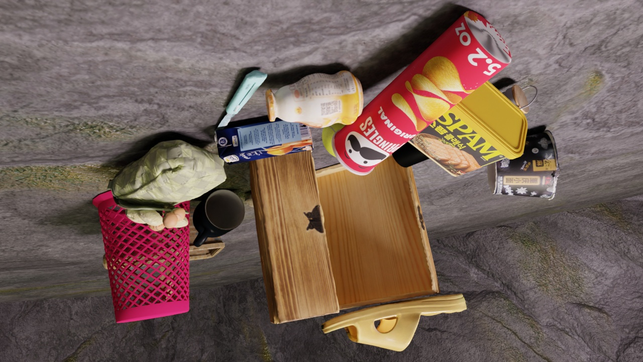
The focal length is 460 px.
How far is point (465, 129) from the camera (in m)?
0.669
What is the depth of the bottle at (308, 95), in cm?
53.2
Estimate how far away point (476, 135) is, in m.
0.570
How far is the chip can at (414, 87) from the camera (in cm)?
52.8
